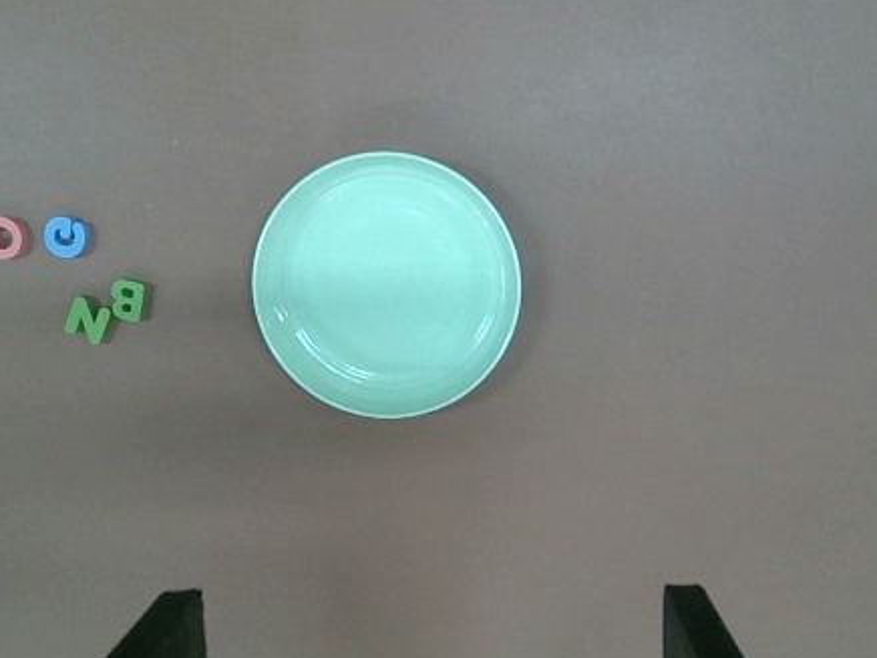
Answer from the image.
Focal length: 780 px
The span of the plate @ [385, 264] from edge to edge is 0.197 metres.
